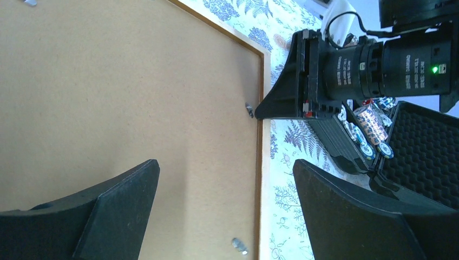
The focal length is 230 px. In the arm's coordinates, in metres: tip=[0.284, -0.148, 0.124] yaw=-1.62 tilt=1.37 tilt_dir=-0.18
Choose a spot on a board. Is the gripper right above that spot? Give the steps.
Board: at (131, 78)
Spot straight below the gripper: (164, 192)
Offset right in the image ≈ -0.055 m
Offset up in the image ≈ 0.117 m
Image right, in the arm's axes = (cos(yaw), sin(yaw)) = (cos(-1.62), sin(-1.62)) = (-0.049, -0.999)
Image up, in the arm's axes = (-sin(yaw), cos(yaw)) = (0.999, -0.049)
Move = offset right · image right + offset up · image up = -0.055 · (-0.049, -0.999) + 0.117 · (0.999, -0.049) = (0.120, 0.049) m
Goal = tip + move = (0.284, -0.148) + (0.120, 0.049) = (0.404, -0.099) m
Length of the move = √(0.120² + 0.049²) = 0.130 m
Lined up (within 0.02 m)? 0.130 ≥ 0.02, so no
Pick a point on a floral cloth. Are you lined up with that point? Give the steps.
Floral cloth: at (268, 20)
Spot straight below the gripper: (164, 192)
Offset right in the image ≈ 0.168 m
Offset up in the image ≈ 0.370 m
Image right, in the arm's axes = (cos(yaw), sin(yaw)) = (cos(-1.62), sin(-1.62)) = (-0.049, -0.999)
Image up, in the arm's axes = (-sin(yaw), cos(yaw)) = (0.999, -0.049)
Move = offset right · image right + offset up · image up = 0.168 · (-0.049, -0.999) + 0.370 · (0.999, -0.049) = (0.361, -0.186) m
Goal = tip + move = (0.284, -0.148) + (0.361, -0.186) = (0.645, -0.334) m
Length of the move = √(0.361² + (-0.186)²) = 0.406 m
Lined up (within 0.02 m)? 0.406 ≥ 0.02, so no
